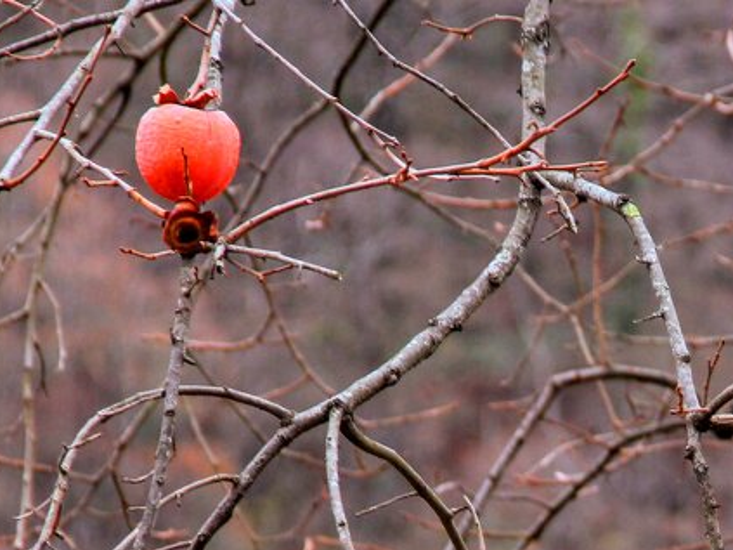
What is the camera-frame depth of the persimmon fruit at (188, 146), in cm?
451.3
